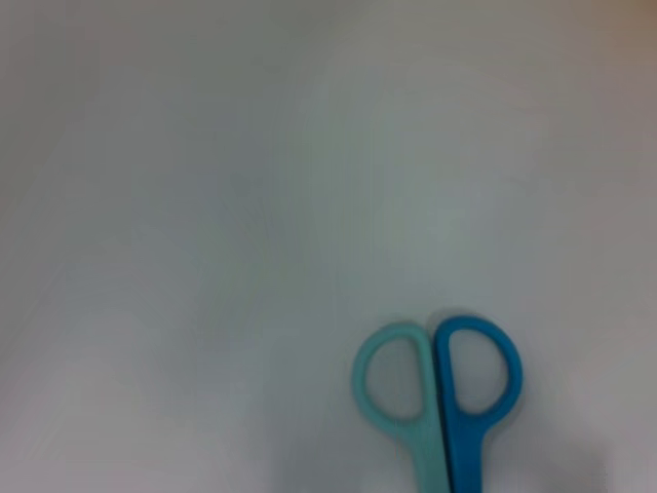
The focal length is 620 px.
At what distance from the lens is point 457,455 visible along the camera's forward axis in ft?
0.623

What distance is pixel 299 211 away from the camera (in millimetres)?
211

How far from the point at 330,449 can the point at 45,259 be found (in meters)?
0.115

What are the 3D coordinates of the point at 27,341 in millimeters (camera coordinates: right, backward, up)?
(-103, -209, -31)

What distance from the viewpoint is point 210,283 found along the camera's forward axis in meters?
0.208

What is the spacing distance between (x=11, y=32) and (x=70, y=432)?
0.146 meters

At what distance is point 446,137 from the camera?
0.212 m

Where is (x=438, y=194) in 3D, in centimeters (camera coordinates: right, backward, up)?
(3.5, -20.8, 1.8)

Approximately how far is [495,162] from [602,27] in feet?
0.196

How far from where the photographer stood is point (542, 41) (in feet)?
0.704

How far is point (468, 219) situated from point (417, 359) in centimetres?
4.9

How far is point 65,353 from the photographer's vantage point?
208 mm

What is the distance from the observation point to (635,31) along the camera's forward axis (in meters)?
0.213

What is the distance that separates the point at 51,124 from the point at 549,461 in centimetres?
20.2

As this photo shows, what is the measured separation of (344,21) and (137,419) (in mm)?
152

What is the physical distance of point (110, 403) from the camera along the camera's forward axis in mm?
204

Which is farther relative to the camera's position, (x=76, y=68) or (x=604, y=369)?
(x=76, y=68)

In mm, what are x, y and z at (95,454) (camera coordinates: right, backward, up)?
(-77, -201, -66)

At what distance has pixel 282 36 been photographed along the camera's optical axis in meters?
0.222

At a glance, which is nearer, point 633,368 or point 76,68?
point 633,368
